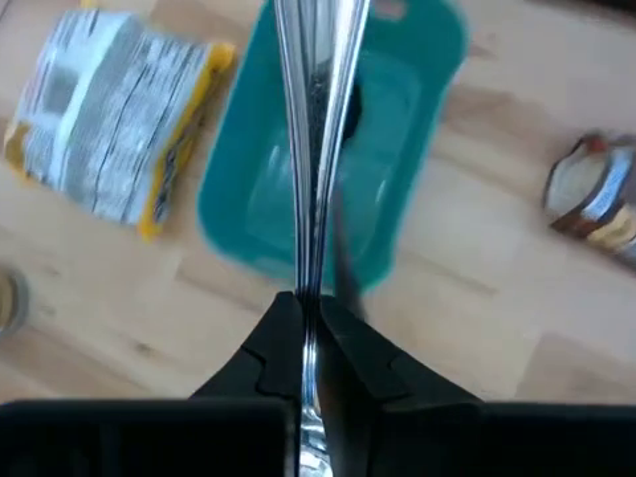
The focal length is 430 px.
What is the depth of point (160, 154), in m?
0.254
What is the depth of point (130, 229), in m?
0.291
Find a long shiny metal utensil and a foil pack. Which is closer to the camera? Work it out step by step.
Long shiny metal utensil: at (312, 119), depth ≈ 9.7 cm
Foil pack: at (628, 211), depth ≈ 21.7 cm
Depths: 9.7 < 21.7
Closer to the camera: long shiny metal utensil
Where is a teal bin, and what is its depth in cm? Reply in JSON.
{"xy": [282, 186], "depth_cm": 26.9}
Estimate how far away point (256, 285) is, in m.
0.274
